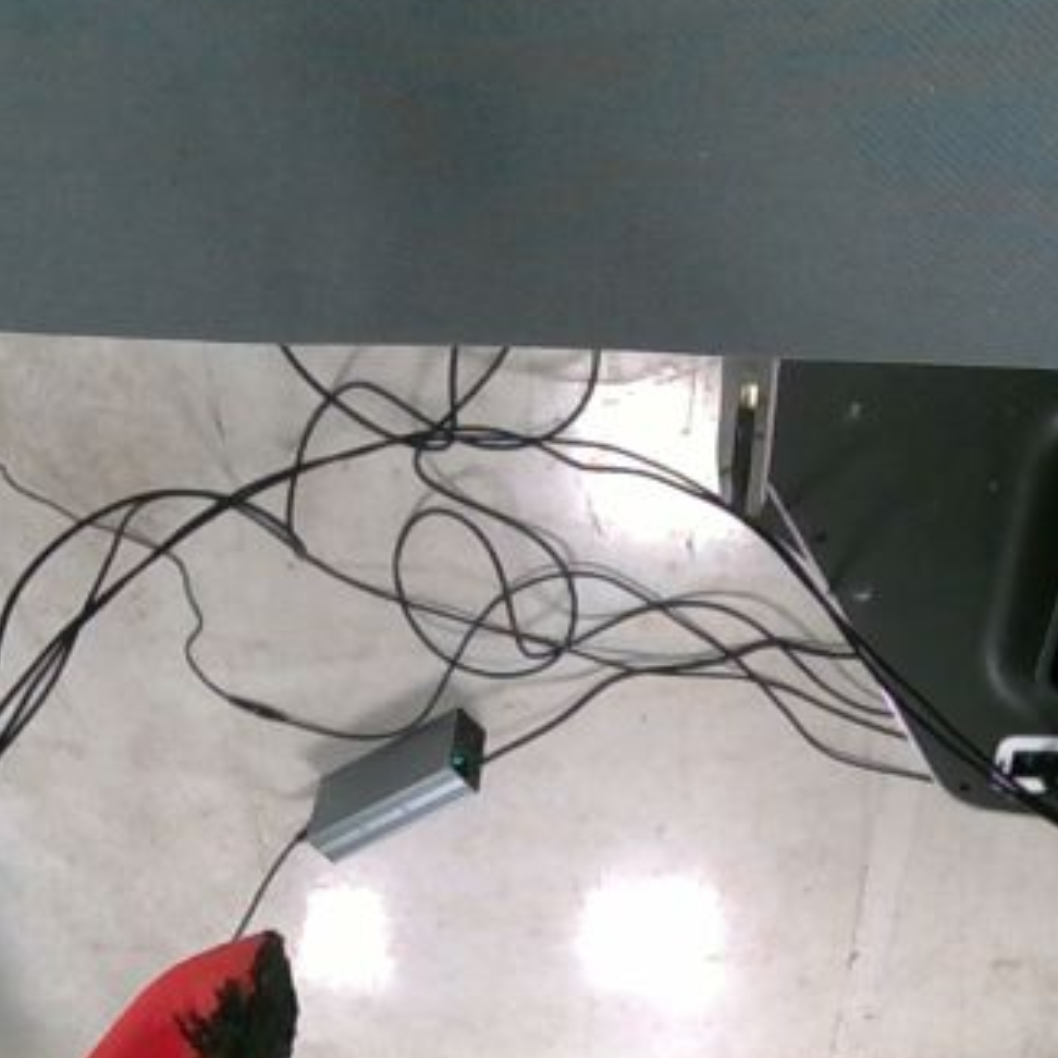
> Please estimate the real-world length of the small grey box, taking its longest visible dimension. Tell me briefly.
Approximately 0.22 metres.
